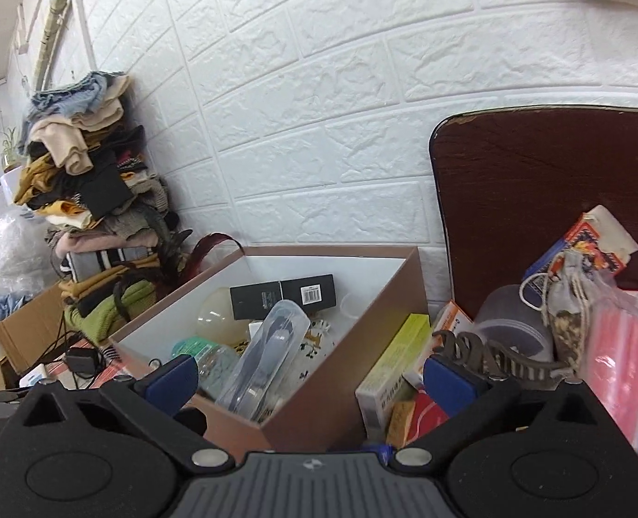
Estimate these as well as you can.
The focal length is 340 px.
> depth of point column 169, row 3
Close to 38.6cm.
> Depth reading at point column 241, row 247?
It's roughly 52.0cm from the lens.
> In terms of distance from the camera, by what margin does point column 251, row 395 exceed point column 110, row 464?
25.9cm behind.
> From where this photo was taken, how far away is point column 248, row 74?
Maybe 38.5cm.
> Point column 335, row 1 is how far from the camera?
Looks like 28.0cm.
